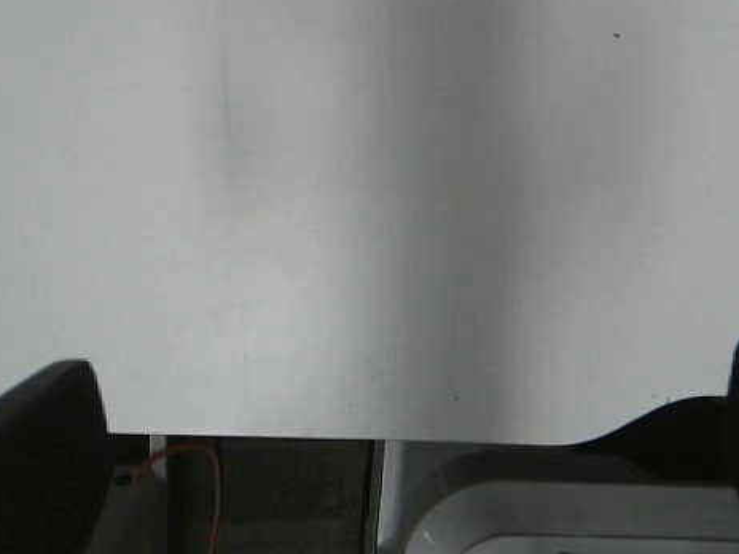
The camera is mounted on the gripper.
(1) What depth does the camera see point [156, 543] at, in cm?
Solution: approx. 106.3 cm
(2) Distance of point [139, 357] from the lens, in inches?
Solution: approx. 11.5 in
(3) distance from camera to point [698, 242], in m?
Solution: approx. 0.292 m
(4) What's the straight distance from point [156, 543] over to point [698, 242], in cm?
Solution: approx. 93.9 cm
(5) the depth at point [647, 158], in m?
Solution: approx. 0.282 m
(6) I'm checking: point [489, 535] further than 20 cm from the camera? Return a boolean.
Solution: true
